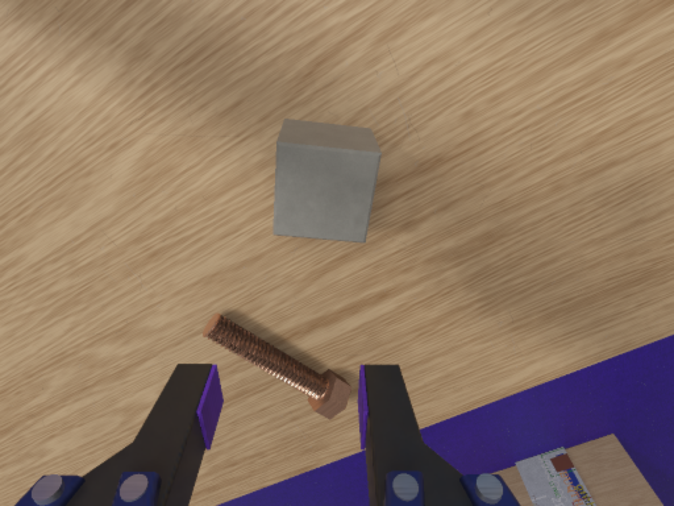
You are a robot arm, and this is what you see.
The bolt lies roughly 20.3 centimetres from the fingertips.
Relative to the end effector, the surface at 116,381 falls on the left.
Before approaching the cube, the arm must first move 0.7 centimetres right and 1.3 centimetres up.
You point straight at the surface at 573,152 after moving 15.9 centimetres right and 1.2 centimetres up.
